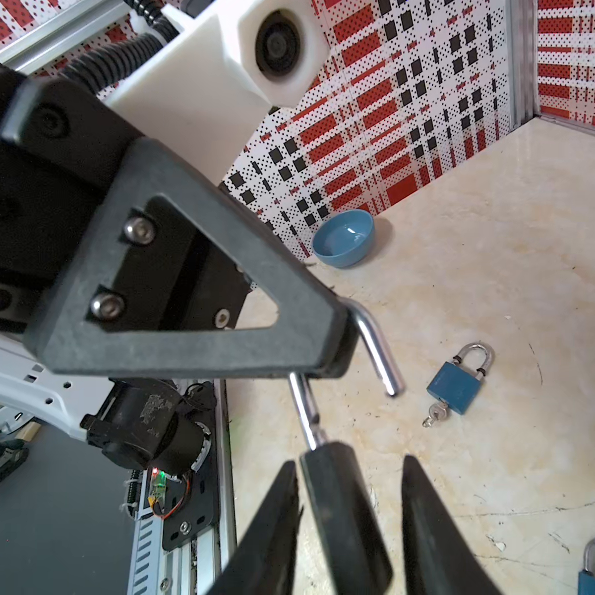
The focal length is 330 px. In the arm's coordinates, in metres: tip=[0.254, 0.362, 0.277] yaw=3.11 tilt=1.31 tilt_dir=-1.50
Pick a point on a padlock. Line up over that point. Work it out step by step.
Padlock: at (455, 385)
Spot straight below the gripper: (341, 481)
Error right in the picture: about 0.041 m
Error up in the picture: about 0.163 m
Picture right, in the arm's axes = (cos(yaw), sin(yaw)) = (cos(3.11), sin(3.11)) = (-1.000, 0.032)
Picture up, in the arm's axes = (-sin(yaw), cos(yaw)) = (-0.032, -1.000)
Move = error right * picture right + error up * picture up = 0.041 * (-1.000, 0.032) + 0.163 * (-0.032, -1.000) = (-0.046, -0.162) m
Goal = tip + move = (0.254, 0.362) + (-0.046, -0.162) = (0.208, 0.200) m
Distance to move = sqrt((-0.046)^2 + (-0.162)^2) = 0.168 m
Lined up already (within 0.02 m)? 0.168 >= 0.02, so no
